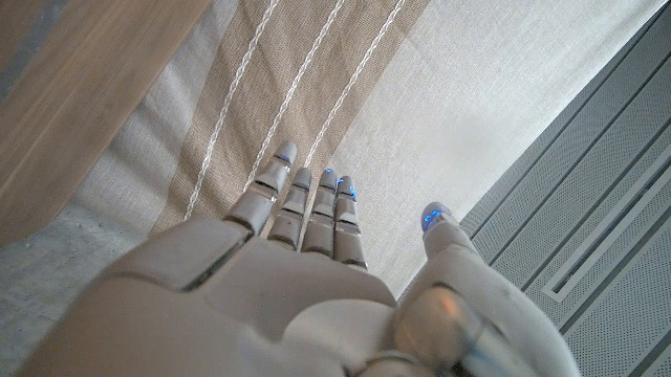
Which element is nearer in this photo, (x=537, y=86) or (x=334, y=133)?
(x=334, y=133)

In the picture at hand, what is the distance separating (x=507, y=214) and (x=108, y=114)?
5.955ft

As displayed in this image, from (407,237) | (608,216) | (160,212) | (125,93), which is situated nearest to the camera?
(125,93)

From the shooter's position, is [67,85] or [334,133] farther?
[334,133]

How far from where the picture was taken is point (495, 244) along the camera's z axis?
4.683 ft

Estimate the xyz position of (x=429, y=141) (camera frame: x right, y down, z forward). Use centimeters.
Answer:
(25.1, -14.3, 65.6)

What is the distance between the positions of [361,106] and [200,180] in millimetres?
415

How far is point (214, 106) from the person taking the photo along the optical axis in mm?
510

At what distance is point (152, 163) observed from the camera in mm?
509

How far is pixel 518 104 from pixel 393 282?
0.62m

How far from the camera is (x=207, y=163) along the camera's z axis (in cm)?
53.7

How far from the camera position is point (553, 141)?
1.49 m

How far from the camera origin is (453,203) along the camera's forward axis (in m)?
0.74

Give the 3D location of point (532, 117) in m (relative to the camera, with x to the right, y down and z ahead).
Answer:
(0.574, -0.218, 0.699)

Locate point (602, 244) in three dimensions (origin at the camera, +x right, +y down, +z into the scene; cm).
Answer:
(120.8, 20.2, 107.9)

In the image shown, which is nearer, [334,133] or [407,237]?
[334,133]

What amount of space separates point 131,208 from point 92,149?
0.481ft

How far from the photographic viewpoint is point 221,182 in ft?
1.83

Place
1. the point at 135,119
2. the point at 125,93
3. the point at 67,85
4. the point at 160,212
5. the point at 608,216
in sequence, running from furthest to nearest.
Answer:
the point at 608,216 → the point at 160,212 → the point at 135,119 → the point at 125,93 → the point at 67,85

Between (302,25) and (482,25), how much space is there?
1.474 feet

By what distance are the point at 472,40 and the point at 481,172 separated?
339 millimetres

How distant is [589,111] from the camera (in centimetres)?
142.0

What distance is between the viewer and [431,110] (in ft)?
2.06
